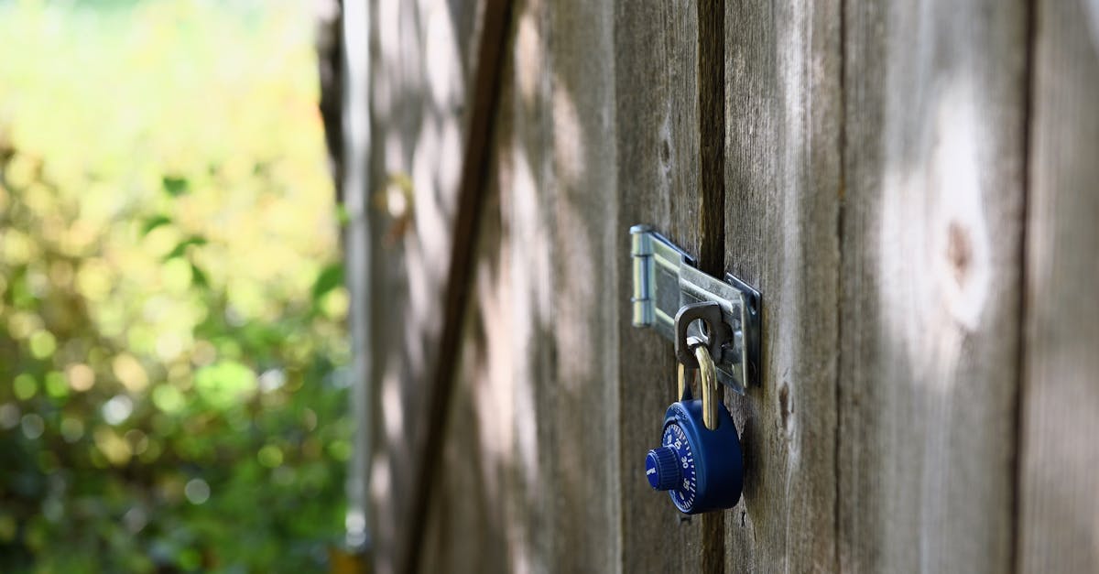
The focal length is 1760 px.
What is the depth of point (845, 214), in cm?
65.1
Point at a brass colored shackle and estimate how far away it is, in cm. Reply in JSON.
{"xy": [704, 384], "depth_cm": 73.9}
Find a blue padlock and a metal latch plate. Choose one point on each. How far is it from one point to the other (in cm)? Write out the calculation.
Blue padlock: at (698, 448), depth ≈ 74.0 cm
Metal latch plate: at (687, 287), depth ≈ 79.3 cm
Gap in the image plane ≈ 6.8 cm
Depth gap = 79.3 - 74.0 = 5.3 cm
Total distance = √(gap in the image plane² + depth gap²) = √(6.8² + 5.3²) = 8.6 cm
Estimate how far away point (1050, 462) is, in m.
0.553
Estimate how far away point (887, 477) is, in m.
0.630
